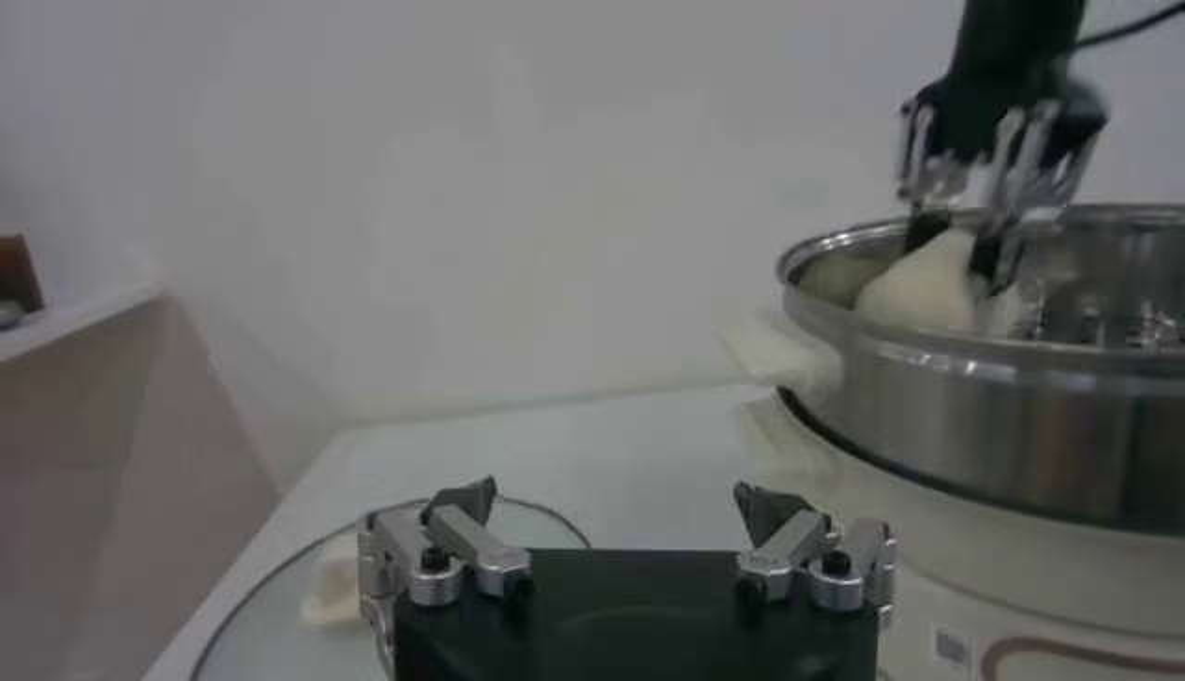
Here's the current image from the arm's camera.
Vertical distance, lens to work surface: 34 cm
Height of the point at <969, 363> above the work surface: 22 cm
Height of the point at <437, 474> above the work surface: 0 cm
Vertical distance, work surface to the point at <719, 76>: 34 cm
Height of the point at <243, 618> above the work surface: 0 cm
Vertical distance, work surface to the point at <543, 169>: 27 cm
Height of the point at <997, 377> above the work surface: 22 cm
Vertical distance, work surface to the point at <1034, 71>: 32 cm
